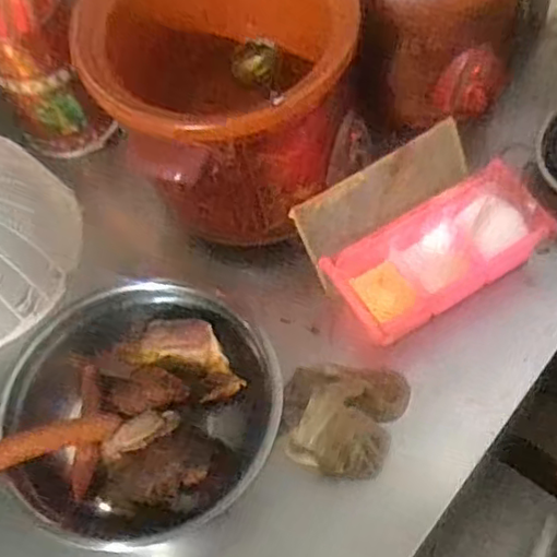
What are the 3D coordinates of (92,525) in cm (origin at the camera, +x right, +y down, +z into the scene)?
(-16.6, 22.3, 63.4)

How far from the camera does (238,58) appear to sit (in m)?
0.76

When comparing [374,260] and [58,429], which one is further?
[374,260]

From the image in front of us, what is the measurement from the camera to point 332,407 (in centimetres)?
61.6

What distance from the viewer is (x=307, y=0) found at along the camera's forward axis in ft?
2.42

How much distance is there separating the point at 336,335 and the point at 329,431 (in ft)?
0.40

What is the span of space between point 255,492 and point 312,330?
0.17 m

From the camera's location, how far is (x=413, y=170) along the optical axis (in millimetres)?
731

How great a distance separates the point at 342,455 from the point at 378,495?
51 mm

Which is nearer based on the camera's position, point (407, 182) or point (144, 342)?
point (144, 342)

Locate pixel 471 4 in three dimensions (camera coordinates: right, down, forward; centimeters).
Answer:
(18.2, -25.0, 68.6)

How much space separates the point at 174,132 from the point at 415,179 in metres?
0.25

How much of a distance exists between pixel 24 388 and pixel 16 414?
0.084ft

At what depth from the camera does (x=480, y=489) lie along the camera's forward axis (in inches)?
53.37

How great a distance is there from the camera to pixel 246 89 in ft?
2.57

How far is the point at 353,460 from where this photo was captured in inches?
23.57

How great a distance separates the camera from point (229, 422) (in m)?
0.67

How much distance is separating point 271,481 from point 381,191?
0.31m

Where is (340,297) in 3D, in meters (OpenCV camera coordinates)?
(0.062, 0.020, 0.699)

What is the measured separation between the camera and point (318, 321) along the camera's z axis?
71.4cm

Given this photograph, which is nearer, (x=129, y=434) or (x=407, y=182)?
(x=129, y=434)
